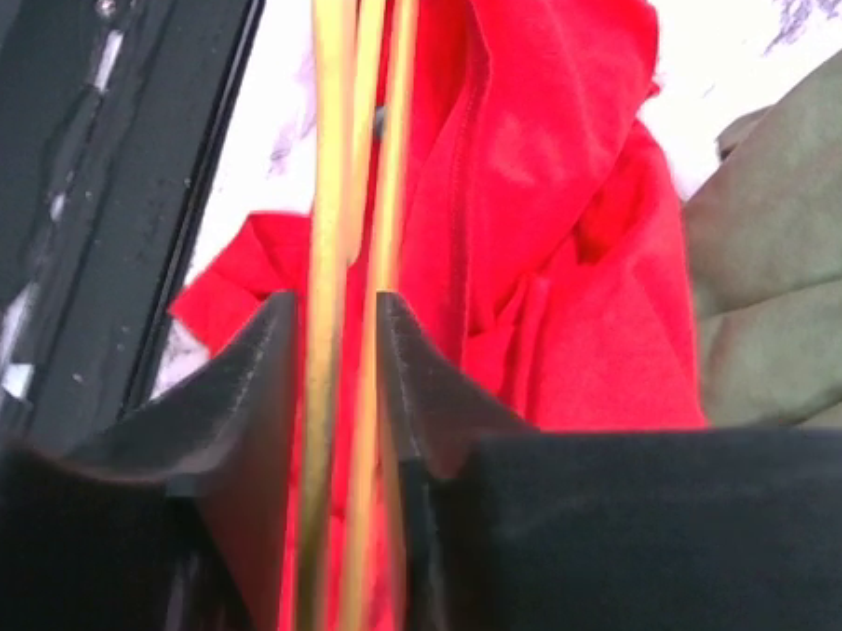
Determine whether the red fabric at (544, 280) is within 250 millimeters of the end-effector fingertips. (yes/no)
yes
